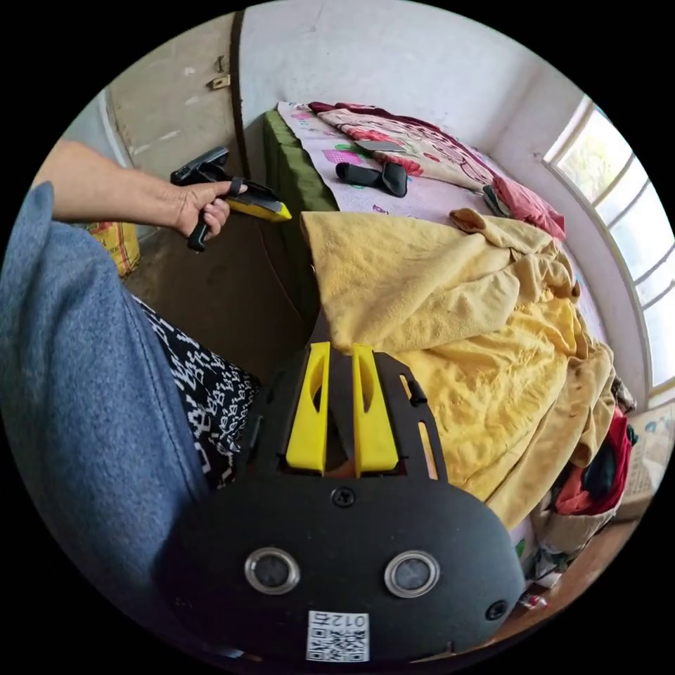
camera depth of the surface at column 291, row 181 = 43.7 centimetres
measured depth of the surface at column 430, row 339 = 28.0 centimetres
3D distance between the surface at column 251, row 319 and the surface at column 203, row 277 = 52.4 centimetres
